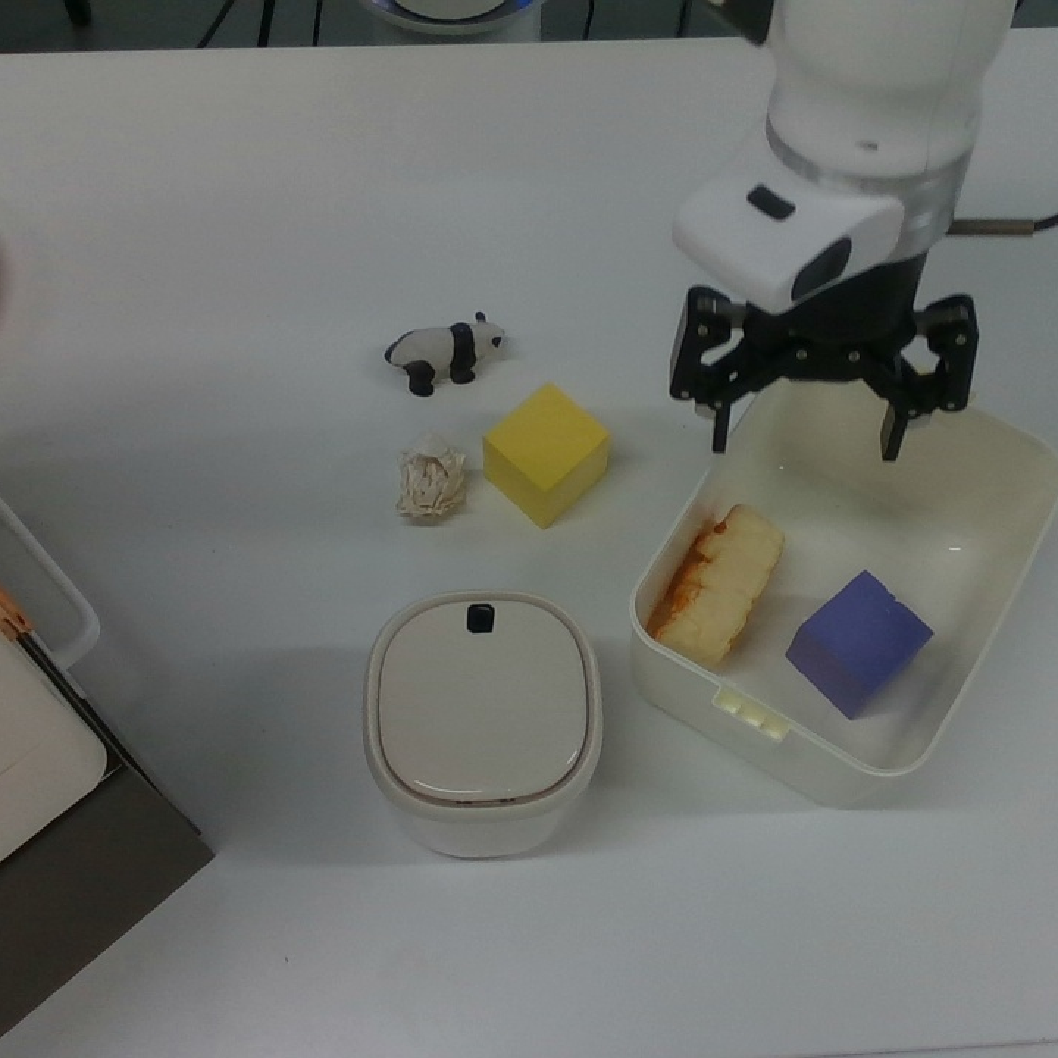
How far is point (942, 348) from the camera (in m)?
0.65
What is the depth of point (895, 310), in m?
0.61
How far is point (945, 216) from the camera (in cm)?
56.2
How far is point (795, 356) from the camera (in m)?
0.65
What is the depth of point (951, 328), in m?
0.64
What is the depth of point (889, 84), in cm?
49.3
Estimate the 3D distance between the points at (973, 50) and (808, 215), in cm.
8.7
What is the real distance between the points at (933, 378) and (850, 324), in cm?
10.4
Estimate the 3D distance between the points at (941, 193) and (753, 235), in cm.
8.1
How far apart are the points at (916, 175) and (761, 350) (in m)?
0.15
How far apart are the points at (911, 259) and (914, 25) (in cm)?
13.1
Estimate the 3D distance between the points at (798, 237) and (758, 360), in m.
0.15
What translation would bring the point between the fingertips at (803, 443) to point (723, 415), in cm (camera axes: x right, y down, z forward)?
-4.8, -1.3, -3.0
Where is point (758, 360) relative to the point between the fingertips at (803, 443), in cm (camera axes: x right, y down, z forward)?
-3.1, -4.0, -4.4
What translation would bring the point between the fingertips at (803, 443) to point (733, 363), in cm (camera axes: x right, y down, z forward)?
-4.3, -4.0, -3.5
